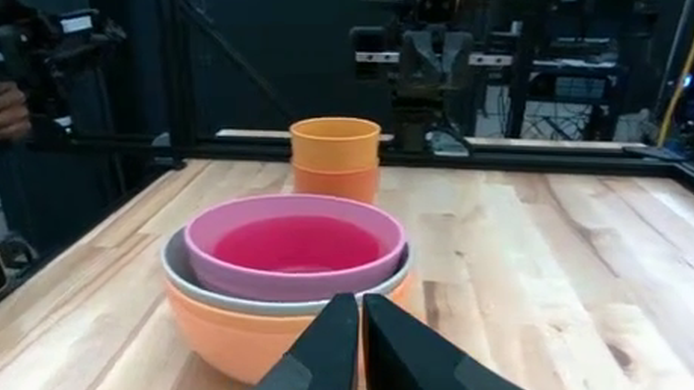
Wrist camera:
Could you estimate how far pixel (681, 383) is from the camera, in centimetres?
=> Approximately 33.5 centimetres.
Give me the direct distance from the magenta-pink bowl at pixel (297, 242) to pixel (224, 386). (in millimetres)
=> Approximately 130 millimetres.
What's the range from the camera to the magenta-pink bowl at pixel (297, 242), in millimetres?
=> Approximately 401 millimetres.
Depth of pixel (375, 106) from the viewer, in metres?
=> Approximately 1.441 metres.
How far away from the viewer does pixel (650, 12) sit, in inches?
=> Approximately 94.7 inches.
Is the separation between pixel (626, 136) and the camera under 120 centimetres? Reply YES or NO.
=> NO.
